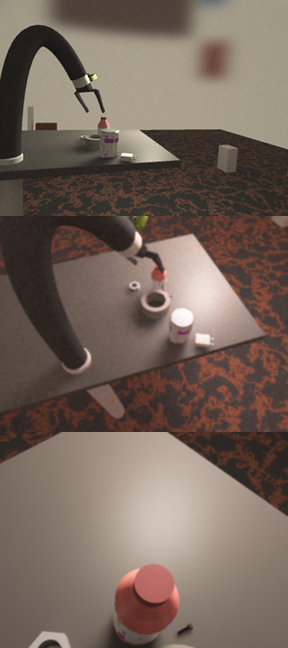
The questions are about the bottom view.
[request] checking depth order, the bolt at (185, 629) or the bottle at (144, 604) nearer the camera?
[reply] The bottle is nearer the lens.
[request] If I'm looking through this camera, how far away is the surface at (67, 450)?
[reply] 0.423m from the camera.
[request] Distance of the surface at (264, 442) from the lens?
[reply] The camera is 1.868m from the surface at (264, 442).
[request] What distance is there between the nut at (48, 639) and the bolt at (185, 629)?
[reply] About 0.151m.
